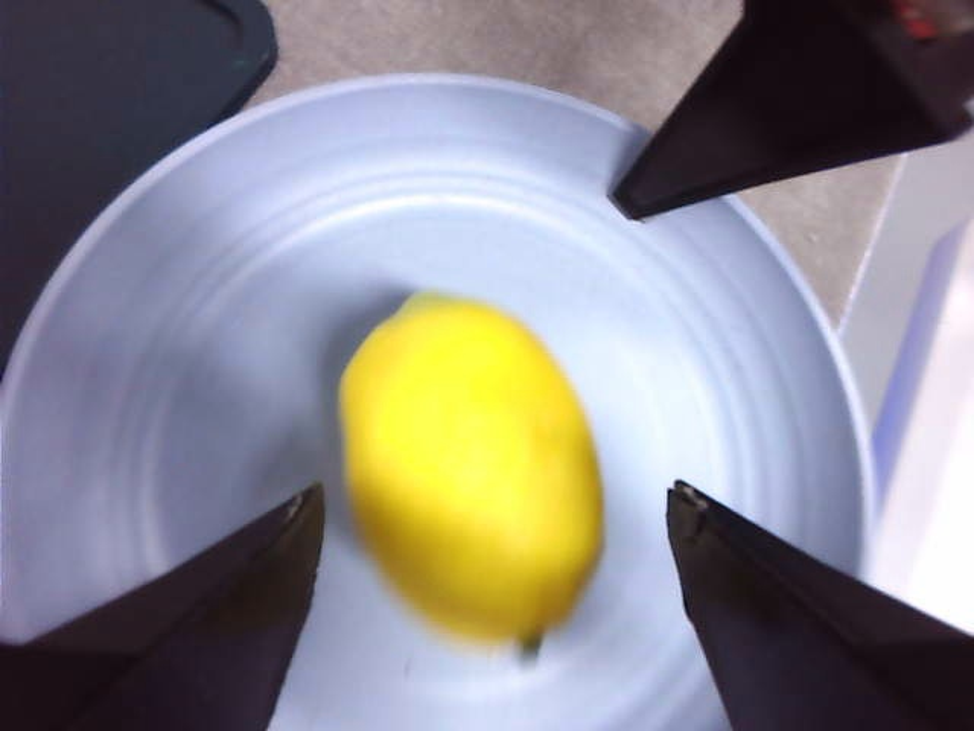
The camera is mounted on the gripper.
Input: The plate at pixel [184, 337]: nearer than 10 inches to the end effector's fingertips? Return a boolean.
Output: true
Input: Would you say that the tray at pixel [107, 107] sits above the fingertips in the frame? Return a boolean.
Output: true
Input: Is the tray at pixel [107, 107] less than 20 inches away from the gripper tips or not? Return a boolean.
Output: true
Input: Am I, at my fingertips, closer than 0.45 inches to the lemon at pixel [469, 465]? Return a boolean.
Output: false
